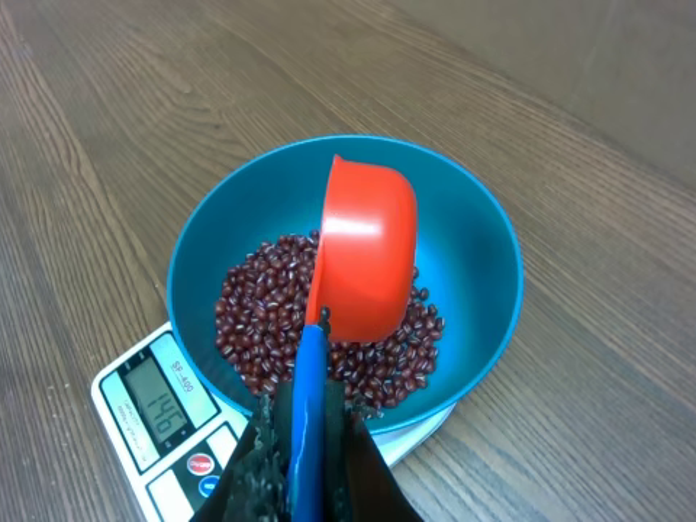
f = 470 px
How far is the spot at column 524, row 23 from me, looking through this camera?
42.1 cm.
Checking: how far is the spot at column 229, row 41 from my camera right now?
52.5 cm.
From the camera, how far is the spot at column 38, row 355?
31.3 cm.
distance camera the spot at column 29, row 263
35.9 cm.
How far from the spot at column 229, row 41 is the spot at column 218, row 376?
44.2 cm.
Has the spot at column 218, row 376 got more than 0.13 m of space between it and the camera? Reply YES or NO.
YES.
